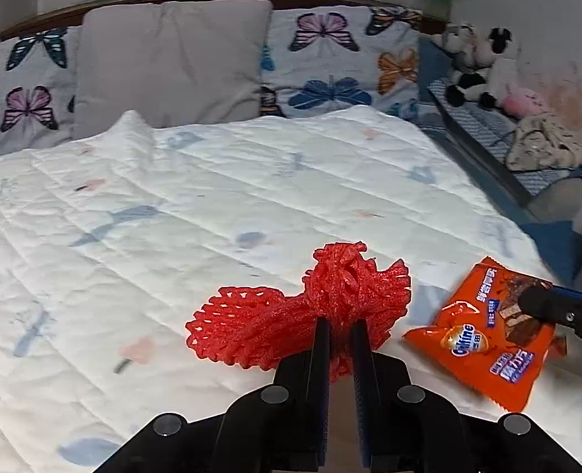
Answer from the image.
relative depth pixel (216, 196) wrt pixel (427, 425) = 10 in
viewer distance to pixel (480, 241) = 12 in
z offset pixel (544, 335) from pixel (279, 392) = 3 in
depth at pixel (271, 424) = 3 in
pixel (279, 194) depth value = 13 in
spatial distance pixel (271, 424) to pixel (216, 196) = 11 in
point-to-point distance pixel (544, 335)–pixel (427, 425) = 6 in
